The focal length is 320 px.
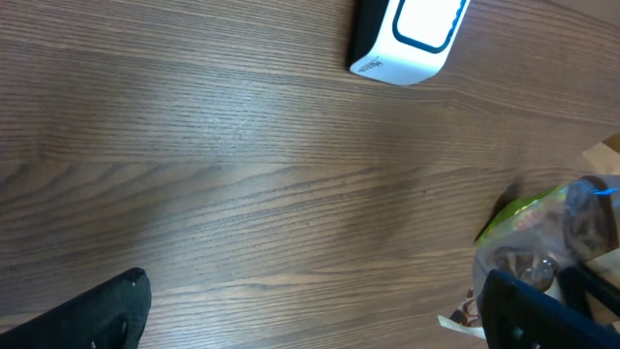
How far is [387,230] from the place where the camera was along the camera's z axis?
0.399 metres

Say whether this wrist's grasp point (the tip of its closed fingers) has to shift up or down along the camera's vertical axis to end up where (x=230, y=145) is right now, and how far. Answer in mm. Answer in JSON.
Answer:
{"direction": "up", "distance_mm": 63}

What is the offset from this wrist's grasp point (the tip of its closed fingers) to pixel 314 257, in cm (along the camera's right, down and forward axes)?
(0.5, 5.9, 26.4)

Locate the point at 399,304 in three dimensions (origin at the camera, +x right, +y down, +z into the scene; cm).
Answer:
(12.0, 17.4, 42.4)

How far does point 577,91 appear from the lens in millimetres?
539

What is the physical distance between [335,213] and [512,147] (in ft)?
1.050

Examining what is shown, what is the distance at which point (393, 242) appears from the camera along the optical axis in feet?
1.329

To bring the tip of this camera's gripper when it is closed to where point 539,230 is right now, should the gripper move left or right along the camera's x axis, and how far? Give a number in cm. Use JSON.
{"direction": "right", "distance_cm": 15.8}

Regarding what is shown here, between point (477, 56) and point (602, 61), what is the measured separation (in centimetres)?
32.3

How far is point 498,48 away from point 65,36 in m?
0.505

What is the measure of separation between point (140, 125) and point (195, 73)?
66mm

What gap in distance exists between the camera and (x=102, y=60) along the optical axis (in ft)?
0.833

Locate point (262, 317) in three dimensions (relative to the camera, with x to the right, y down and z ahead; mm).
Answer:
(-53, 154, 341)

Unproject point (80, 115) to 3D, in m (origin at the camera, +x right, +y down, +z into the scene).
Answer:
(-0.186, -0.049, 0.253)

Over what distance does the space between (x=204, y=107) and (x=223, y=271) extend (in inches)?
6.41

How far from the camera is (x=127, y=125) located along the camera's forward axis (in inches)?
10.50

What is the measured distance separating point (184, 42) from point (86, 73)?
82 mm

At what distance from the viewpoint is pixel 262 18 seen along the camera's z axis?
0.303 meters

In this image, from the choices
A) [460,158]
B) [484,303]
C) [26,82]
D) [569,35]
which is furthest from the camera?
[569,35]

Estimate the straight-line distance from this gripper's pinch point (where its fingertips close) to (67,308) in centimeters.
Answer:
5.9

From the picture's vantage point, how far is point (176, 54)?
276 mm

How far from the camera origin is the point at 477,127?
0.444 metres

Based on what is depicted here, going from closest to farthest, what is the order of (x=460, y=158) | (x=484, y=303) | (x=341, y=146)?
(x=484, y=303) → (x=341, y=146) → (x=460, y=158)

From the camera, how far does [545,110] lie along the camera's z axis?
0.507 metres

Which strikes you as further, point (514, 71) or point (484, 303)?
point (514, 71)

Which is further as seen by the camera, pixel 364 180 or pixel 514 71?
pixel 514 71

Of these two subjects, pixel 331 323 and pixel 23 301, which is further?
pixel 331 323
